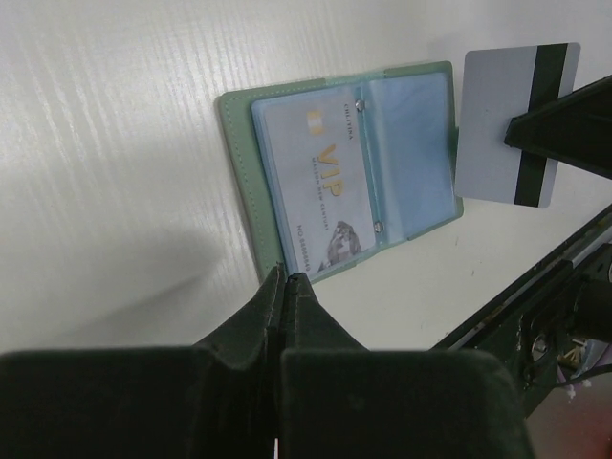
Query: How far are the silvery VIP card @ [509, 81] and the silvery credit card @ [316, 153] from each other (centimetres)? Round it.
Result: 11 centimetres
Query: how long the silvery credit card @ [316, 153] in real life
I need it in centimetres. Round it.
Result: 9 centimetres
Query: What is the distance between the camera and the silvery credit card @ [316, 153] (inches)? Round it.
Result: 7 inches
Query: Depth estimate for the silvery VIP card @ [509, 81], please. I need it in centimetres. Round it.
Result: 20 centimetres
